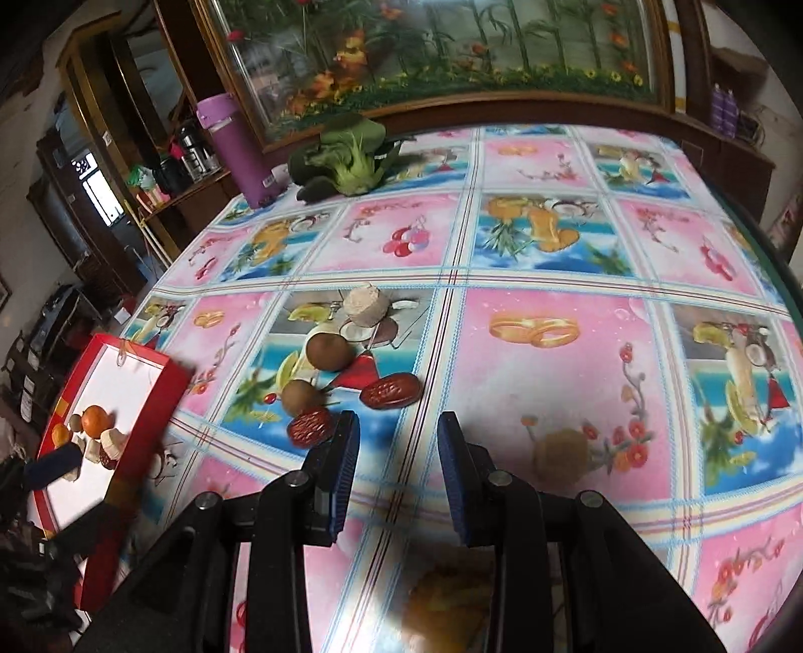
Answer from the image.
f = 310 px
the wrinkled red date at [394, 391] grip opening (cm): 1.6
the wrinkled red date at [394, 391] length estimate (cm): 3.1
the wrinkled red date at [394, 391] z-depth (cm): 14.9
